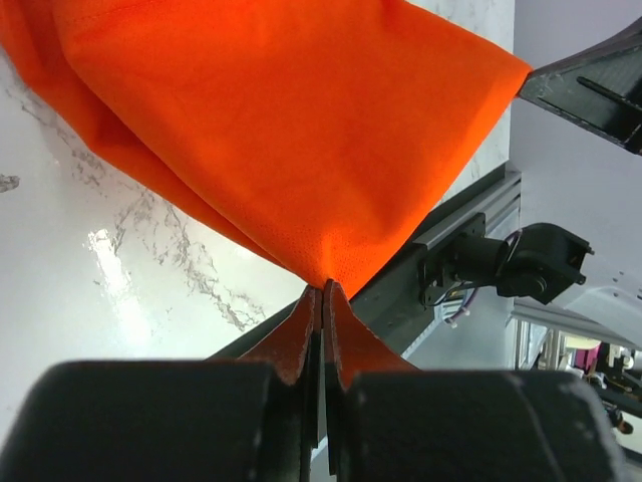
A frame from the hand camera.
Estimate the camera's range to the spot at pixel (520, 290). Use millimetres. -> 458 millimetres
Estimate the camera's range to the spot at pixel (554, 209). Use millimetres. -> 735 millimetres
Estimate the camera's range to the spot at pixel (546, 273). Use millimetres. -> 435 millimetres
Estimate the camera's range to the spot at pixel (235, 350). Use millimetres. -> 284 millimetres
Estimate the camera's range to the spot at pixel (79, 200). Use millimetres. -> 193 millimetres
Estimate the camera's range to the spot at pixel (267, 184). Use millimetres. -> 159 millimetres
